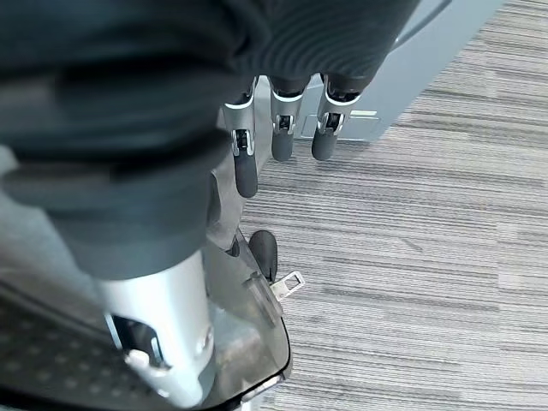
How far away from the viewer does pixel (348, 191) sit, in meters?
0.571
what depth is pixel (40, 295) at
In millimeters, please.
87
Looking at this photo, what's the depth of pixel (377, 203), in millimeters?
565
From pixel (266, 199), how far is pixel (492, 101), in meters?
0.534
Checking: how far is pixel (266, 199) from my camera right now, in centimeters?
57.5
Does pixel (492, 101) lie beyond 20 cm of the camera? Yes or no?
yes
